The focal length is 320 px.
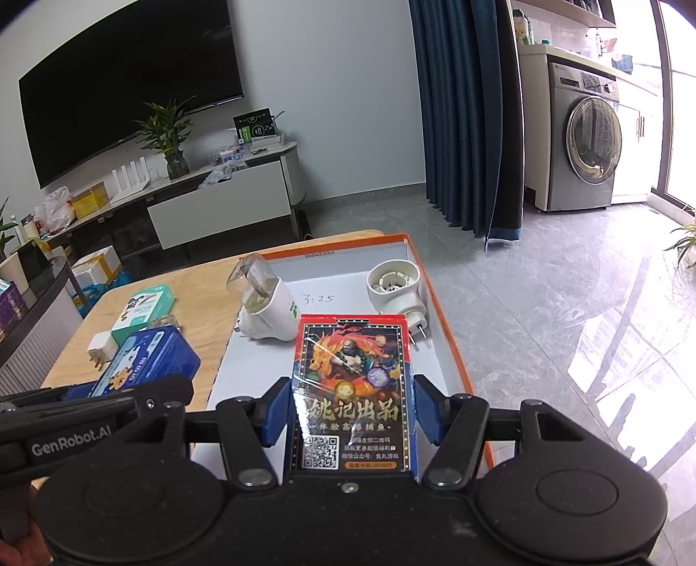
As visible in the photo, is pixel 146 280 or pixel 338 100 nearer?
pixel 146 280

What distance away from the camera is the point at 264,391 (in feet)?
0.95

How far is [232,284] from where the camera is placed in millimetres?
285

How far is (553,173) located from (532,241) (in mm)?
453

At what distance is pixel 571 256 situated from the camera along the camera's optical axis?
1104 mm

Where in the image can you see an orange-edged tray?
[452, 348]

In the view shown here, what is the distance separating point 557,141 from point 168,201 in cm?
179.6

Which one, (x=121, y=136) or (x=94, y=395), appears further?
(x=121, y=136)

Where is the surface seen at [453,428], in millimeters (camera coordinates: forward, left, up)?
(78, -27, -32)

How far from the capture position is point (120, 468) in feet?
0.16

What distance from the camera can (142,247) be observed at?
4.391 feet

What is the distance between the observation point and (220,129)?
55.26 inches

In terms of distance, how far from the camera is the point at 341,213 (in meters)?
1.71

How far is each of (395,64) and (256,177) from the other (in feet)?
3.16

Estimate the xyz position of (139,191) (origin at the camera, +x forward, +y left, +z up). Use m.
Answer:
(1.306, 1.058, 0.572)

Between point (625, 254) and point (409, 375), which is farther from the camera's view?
point (625, 254)

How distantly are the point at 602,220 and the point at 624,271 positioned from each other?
0.55 metres

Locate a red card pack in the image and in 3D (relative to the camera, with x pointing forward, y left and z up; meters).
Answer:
(353, 387), at (0.132, -0.001, -0.034)

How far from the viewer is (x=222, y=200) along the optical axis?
1.20 m
